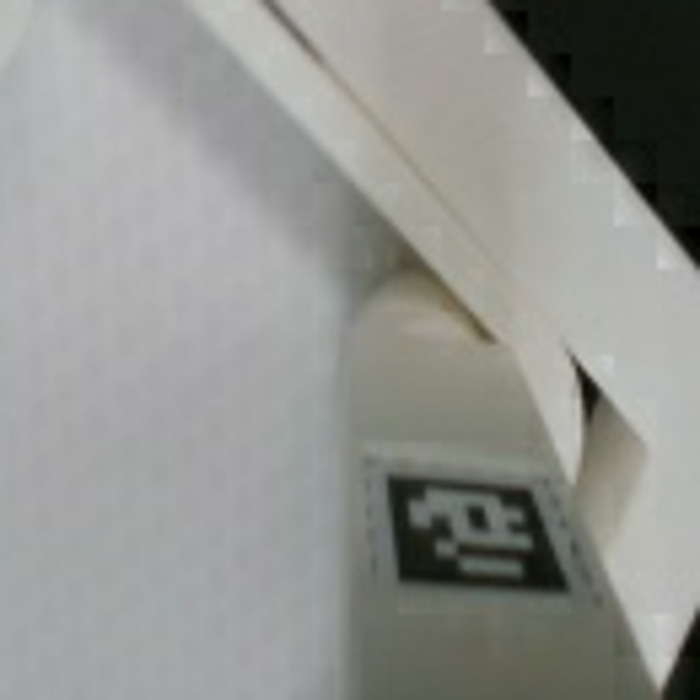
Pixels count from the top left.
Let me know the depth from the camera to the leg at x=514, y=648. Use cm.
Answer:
9.1
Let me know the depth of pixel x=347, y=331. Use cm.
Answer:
17.9
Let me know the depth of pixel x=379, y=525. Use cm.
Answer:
10.9
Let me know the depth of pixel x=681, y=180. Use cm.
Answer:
17.9
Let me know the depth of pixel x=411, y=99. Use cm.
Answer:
15.1
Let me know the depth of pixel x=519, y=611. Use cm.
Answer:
9.6
